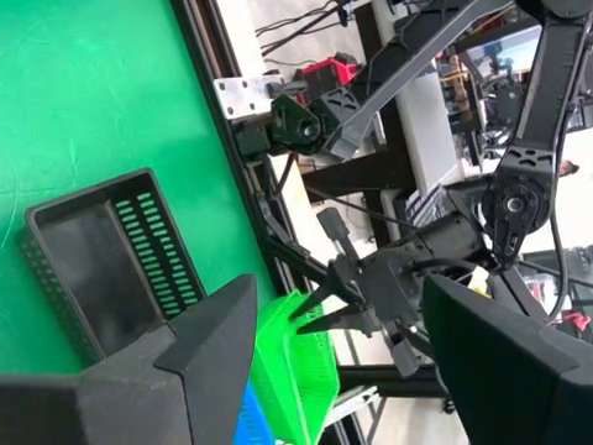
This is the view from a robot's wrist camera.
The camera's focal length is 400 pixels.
Q: Quick one: is the black basket at (x=103, y=245) leftward of the tool tip?
1) Yes
2) No
A: 1) Yes
Q: Quick one: is the green basket at (x=294, y=409) leftward of the tool tip?
1) Yes
2) No
A: 1) Yes
Q: How far in front of the end effector tip, along its axis, is the green basket at (x=294, y=409)?
1) 0.247 m
2) 0.131 m
3) 0.070 m
A: 1) 0.247 m
Q: Measured only along the gripper's pointing direction, how far away from the fingertips is the black basket at (x=103, y=245)?
1) 0.135 m
2) 0.086 m
3) 0.055 m
4) 0.213 m
A: 4) 0.213 m
